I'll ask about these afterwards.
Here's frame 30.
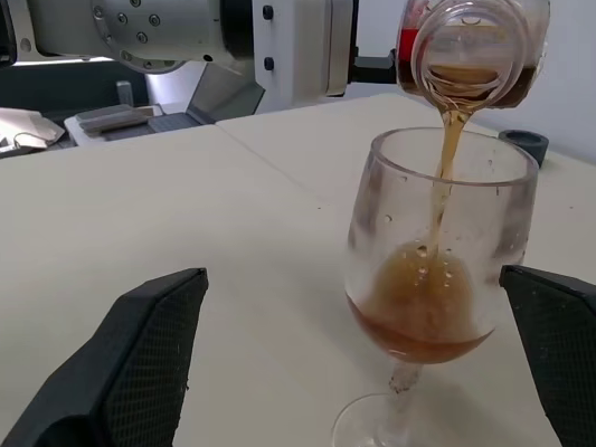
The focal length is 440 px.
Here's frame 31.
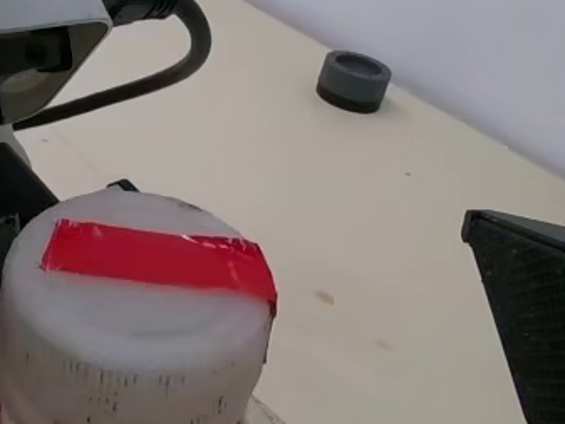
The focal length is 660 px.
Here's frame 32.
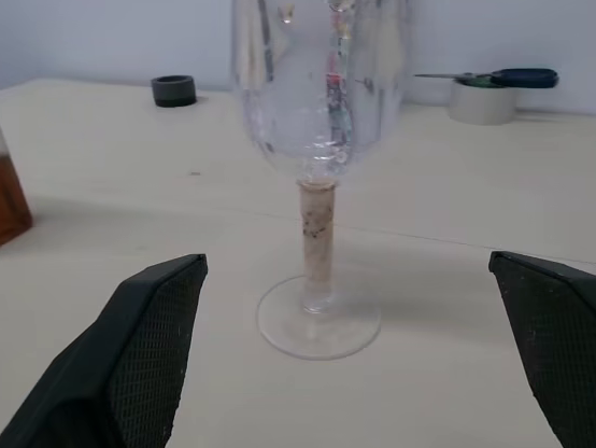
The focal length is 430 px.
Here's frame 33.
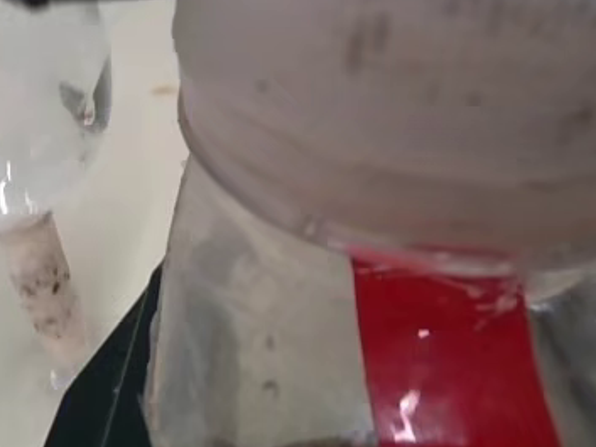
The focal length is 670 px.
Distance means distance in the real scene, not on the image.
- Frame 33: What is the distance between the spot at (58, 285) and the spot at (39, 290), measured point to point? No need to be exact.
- 5 millimeters
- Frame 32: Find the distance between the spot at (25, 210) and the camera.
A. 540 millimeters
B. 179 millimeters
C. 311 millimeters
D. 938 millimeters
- C
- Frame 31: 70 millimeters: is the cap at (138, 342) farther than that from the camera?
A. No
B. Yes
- B
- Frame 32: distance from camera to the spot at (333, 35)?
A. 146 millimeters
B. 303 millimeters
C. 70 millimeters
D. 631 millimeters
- A
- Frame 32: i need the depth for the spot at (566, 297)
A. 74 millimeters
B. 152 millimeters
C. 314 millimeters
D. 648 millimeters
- A
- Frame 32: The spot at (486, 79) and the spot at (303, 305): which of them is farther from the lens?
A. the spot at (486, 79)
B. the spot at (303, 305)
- A
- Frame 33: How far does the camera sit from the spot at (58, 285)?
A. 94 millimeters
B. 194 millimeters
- B
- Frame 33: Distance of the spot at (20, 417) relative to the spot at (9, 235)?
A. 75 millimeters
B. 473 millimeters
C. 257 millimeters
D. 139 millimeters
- A
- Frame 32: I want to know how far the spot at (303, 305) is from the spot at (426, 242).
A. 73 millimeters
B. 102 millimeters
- B
